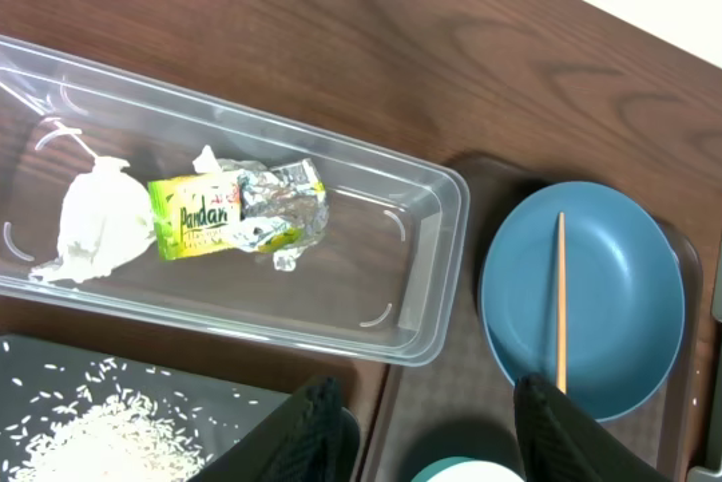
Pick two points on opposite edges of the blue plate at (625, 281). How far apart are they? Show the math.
Actual size ≈ 18.7 cm
Edges: (489, 253), (681, 338)
Size in the image = √((681 - 489)² + (338 - 253)²) = 210 px
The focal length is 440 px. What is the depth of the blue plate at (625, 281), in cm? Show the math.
Depth = focal length · actual size / size in the image = 440 · 18.7 / 210 = 39.2 cm
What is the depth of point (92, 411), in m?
0.30
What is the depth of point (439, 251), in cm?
30.7
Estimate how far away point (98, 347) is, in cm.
30.7
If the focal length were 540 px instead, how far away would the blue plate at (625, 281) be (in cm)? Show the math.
Depth = focal length · actual size / size in the image = 540 · 18.7 / 210 = 48.1 cm
